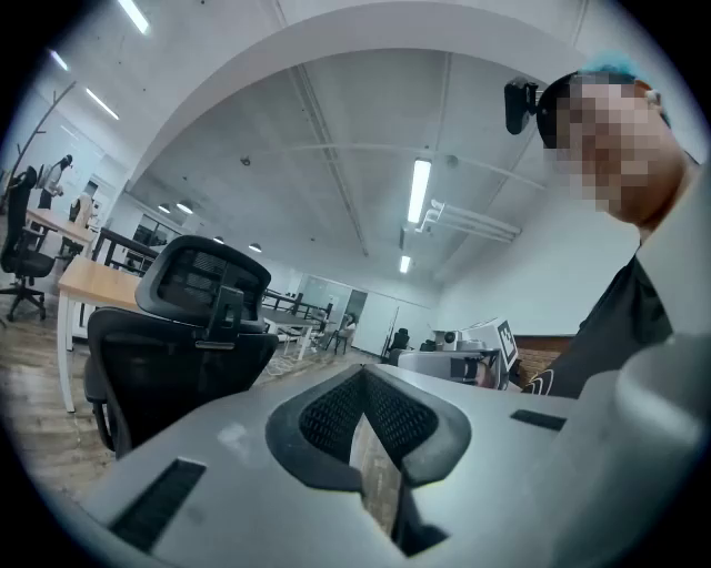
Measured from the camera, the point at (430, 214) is two hundred twenty-one centimetres away.
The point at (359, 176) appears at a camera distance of two hundred seventy-eight centimetres.
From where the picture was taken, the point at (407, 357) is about seventeen centimetres away.
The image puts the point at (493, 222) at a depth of one hundred ninety-one centimetres.
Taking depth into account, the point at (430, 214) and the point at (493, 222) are ninety-two centimetres apart.
